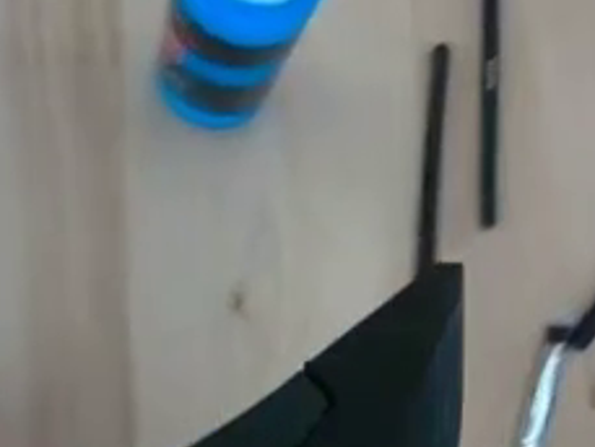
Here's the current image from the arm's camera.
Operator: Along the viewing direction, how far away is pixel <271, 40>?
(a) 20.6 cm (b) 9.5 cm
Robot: a
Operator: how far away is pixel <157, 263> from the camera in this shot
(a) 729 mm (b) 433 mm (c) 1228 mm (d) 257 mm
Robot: d
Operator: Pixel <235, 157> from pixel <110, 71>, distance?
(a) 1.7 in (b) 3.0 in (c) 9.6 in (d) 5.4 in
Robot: a
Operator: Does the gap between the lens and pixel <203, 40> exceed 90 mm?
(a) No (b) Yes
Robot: b
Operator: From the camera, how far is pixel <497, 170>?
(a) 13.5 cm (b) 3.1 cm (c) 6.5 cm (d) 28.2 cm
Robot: d
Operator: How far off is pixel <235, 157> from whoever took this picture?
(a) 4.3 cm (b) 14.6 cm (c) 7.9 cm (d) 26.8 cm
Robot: d
